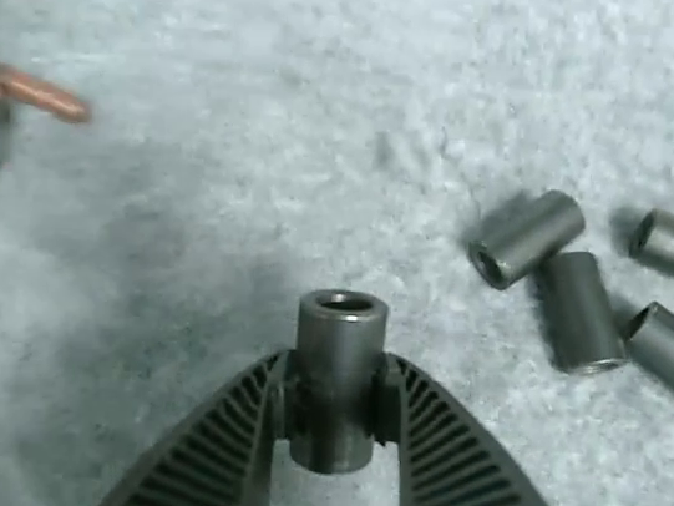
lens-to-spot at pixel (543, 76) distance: 8.5 inches
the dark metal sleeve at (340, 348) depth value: 4.5 inches
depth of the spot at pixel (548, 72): 8.5 inches
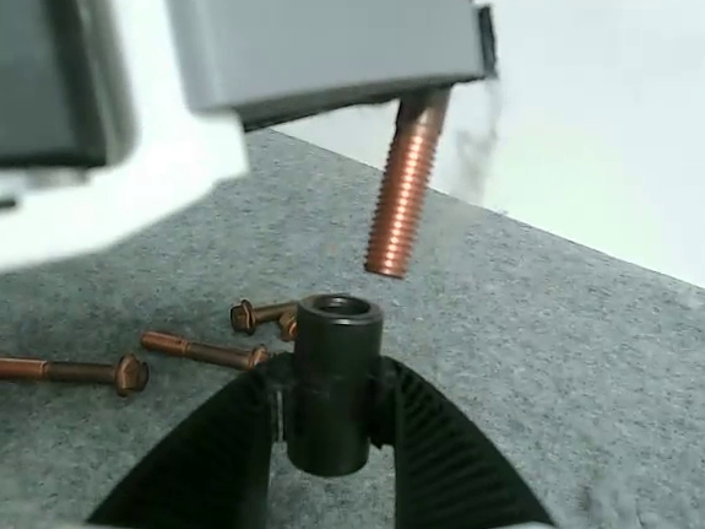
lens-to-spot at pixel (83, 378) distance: 10.6 inches
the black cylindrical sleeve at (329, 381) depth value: 4.5 inches
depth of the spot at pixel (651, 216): 16.4 inches
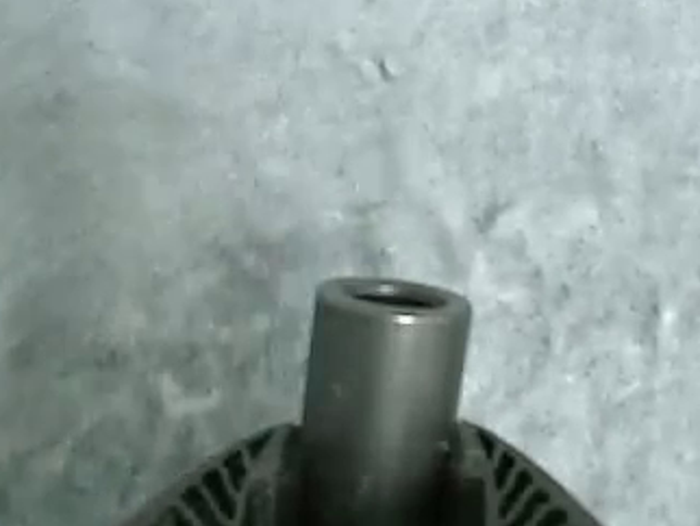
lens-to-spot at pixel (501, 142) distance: 7.1 inches
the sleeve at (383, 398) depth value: 4.2 inches
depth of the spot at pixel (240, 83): 7.5 inches
